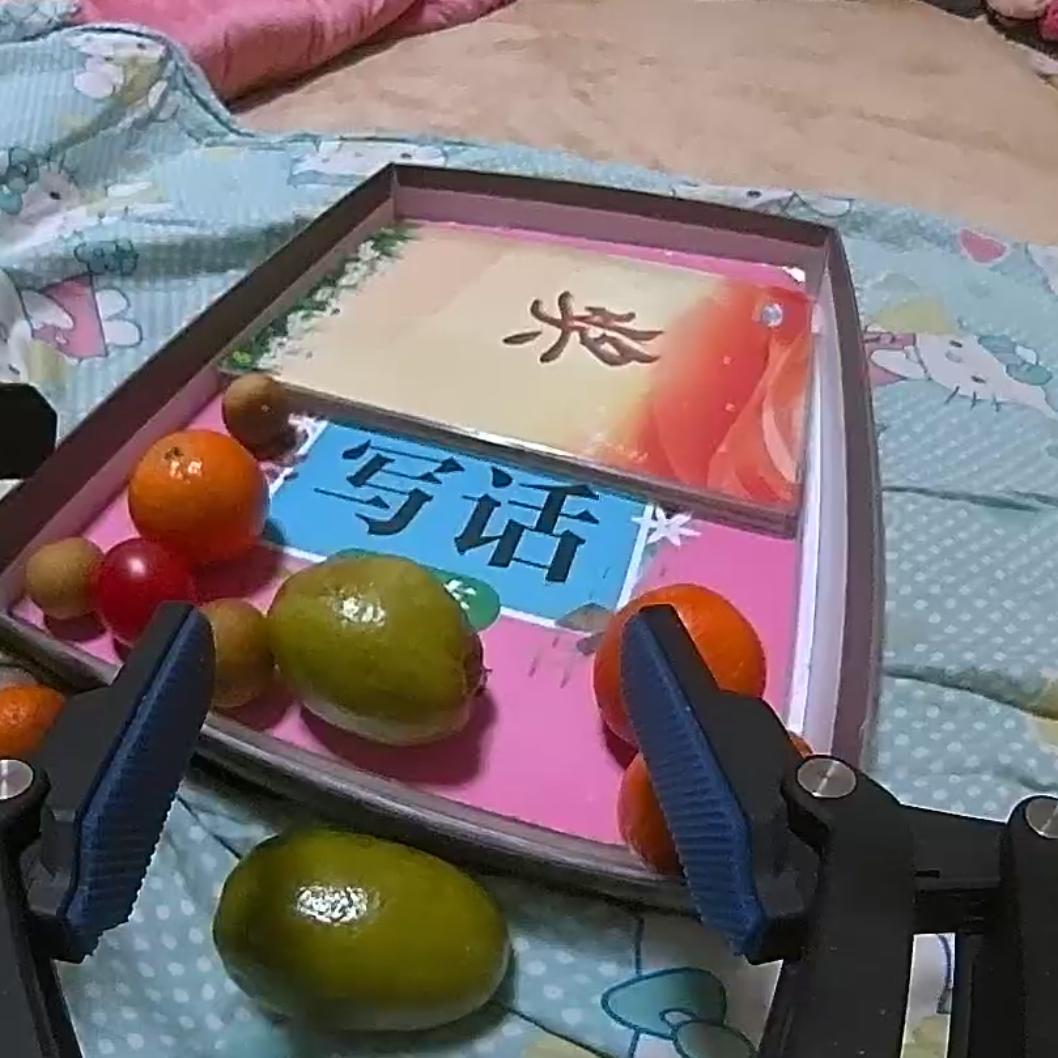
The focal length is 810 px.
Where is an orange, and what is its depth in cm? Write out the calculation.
Location: (195, 491)
Edge pixels: (141, 459), (261, 532)
Size in the image = sqrt((261 - 141)**2 + (532 - 459)**2) = 140 px
Actual size ~ 3.9 cm
Depth = focal length * actual size / size in the image = 810 * 3.9 / 140 = 22.6 cm
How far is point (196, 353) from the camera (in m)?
0.286
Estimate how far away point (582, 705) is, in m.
0.185
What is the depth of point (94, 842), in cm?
7.0
